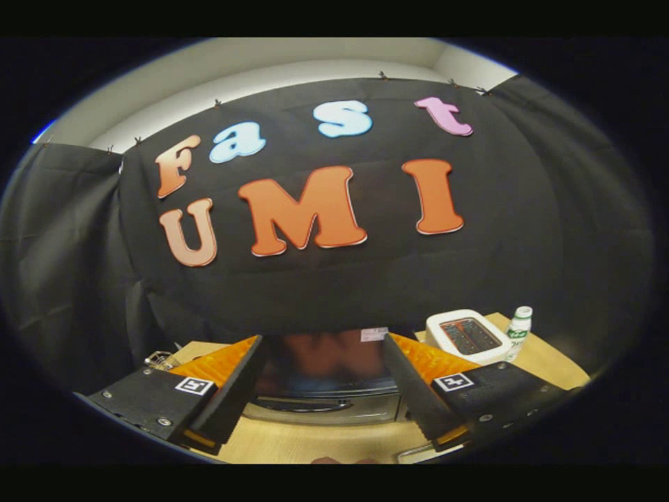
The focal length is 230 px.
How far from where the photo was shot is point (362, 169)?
2.192 ft

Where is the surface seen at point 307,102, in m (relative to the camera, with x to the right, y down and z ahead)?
(-0.087, -0.615, 0.649)

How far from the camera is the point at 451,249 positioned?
0.686 m

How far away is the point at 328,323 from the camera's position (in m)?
0.756

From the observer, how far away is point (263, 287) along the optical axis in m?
0.760

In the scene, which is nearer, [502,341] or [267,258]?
[502,341]

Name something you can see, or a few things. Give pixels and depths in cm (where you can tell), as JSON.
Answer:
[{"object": "toaster oven", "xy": [325, 390], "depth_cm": 26.0}, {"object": "small bottle", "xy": [519, 328]}, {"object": "white pop-up toaster", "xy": [470, 337]}]

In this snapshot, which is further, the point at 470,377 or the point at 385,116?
the point at 385,116

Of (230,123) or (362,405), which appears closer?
(362,405)

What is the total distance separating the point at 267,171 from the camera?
0.692 metres

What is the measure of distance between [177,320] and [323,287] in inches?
29.33

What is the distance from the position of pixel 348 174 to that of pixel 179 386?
0.701 meters

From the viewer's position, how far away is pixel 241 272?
75.9 cm

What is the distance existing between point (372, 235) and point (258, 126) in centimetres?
59.6

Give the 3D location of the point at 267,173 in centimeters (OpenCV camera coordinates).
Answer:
(-21.6, -29.4, 69.3)

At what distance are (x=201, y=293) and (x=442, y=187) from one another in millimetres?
1000

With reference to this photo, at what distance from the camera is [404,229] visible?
27.04 inches

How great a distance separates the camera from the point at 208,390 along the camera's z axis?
0.212ft
